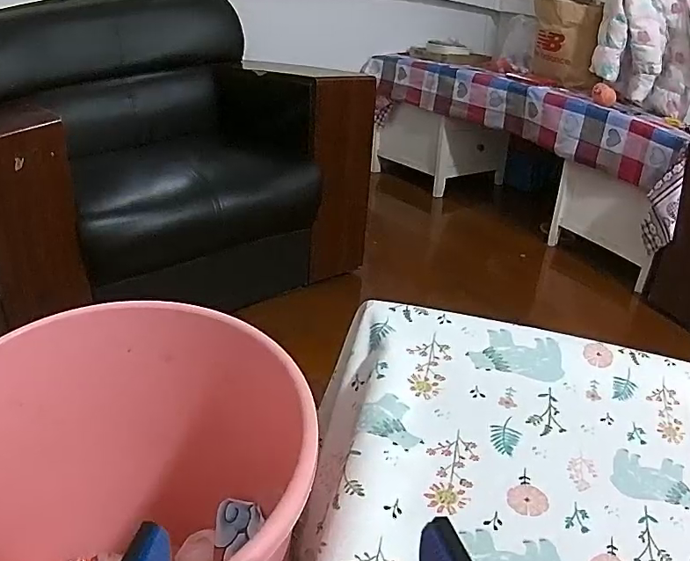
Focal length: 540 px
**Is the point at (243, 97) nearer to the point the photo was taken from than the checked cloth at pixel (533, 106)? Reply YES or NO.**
YES

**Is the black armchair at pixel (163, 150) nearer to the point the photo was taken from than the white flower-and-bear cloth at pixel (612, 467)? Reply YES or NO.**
NO

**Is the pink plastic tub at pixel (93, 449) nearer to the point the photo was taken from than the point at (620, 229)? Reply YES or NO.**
YES

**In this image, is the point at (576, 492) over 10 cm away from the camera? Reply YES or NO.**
YES

